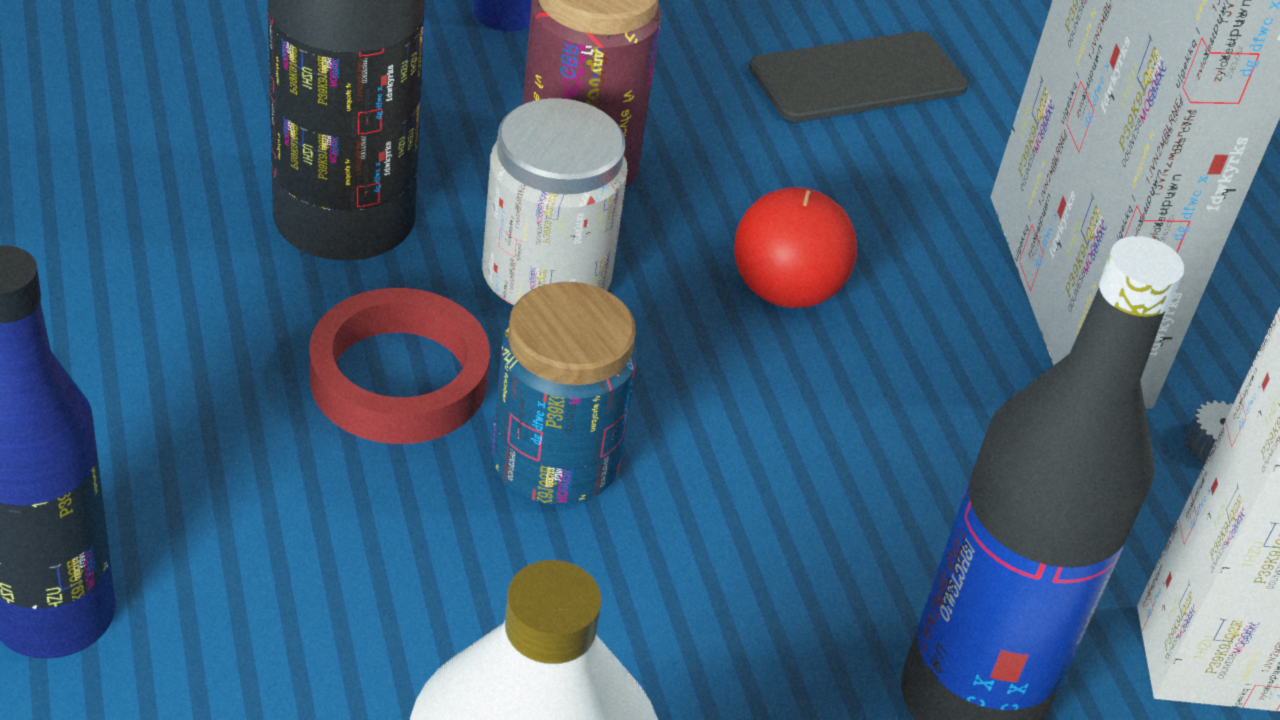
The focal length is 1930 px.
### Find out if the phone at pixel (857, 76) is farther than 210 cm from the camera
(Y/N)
N

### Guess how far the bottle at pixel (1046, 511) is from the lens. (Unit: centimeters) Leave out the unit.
84.3

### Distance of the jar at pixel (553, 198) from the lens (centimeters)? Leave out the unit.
109.4

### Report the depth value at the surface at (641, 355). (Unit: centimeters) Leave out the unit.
114.5

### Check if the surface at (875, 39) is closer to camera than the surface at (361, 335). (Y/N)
N

